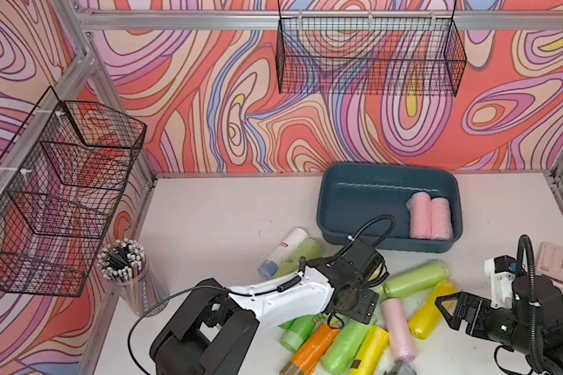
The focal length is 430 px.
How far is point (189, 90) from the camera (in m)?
1.054
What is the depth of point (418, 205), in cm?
109.7
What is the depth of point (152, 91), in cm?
104.8
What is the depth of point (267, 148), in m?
1.190
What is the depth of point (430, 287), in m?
0.958
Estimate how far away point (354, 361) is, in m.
0.853
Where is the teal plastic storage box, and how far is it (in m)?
(345, 190), 1.182 m
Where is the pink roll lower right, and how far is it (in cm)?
(441, 225), 106.6 cm
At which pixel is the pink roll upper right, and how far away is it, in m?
(419, 205), 1.096 m
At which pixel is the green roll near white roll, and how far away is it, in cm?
(307, 248), 100.0 cm
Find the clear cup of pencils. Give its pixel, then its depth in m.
(124, 261), 0.871 m
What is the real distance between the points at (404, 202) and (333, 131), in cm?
26.9
